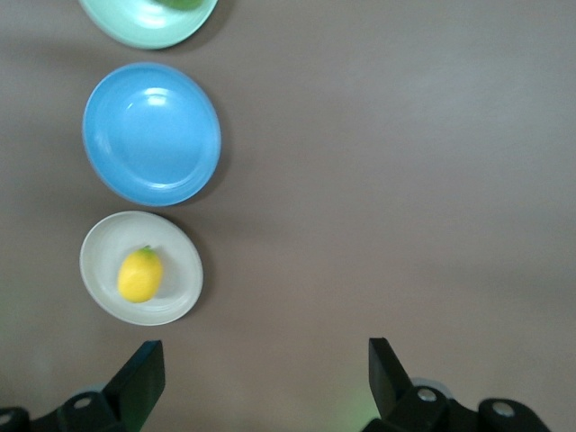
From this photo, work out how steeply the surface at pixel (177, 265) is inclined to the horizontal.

Around 6 degrees.

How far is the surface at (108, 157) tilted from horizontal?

Around 26 degrees.

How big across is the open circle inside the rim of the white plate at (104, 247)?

Around 7.4 in.

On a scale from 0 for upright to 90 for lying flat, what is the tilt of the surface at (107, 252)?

Around 75 degrees.

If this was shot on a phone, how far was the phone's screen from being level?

Around 16 degrees.

